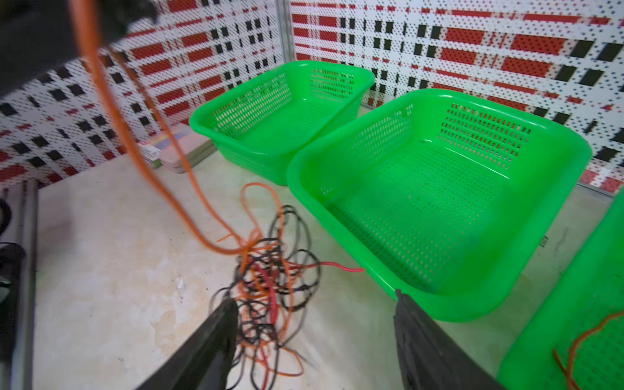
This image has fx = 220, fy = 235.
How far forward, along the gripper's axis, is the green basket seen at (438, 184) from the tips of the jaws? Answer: 29.0 centimetres forward.
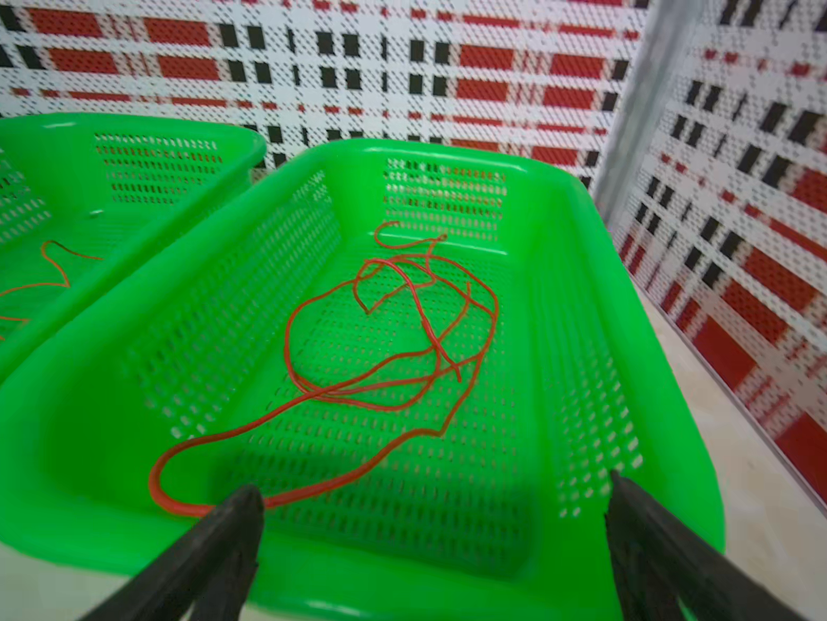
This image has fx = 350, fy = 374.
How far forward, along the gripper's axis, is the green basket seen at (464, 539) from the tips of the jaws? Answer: 5.3 centimetres forward.
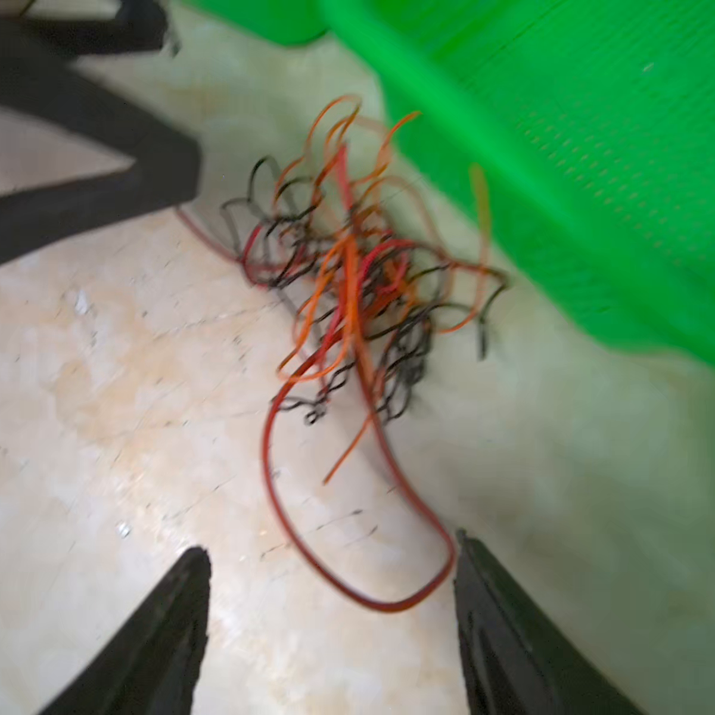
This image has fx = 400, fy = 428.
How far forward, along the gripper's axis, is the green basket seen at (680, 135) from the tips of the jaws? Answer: 19.9 centimetres forward.
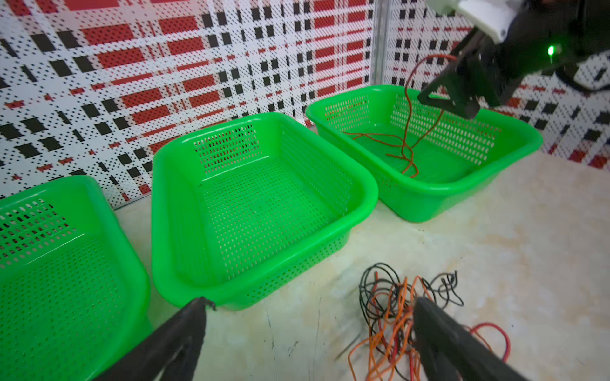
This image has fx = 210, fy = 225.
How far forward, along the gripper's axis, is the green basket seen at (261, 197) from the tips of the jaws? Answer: 30.3 centimetres forward.
